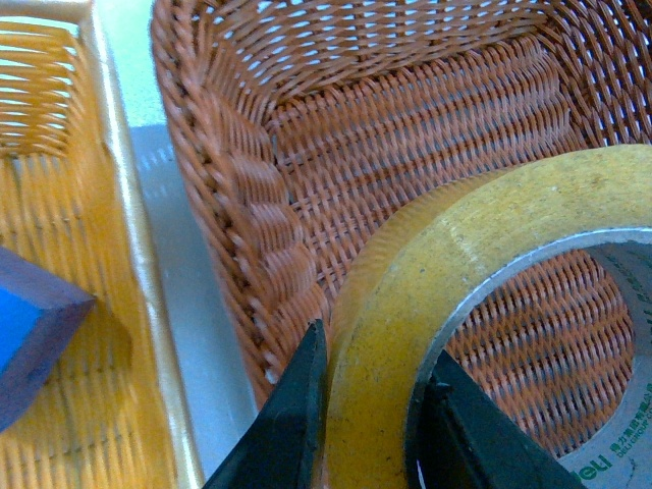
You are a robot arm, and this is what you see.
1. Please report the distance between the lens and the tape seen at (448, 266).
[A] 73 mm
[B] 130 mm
A
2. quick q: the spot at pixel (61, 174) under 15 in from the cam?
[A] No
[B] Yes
B
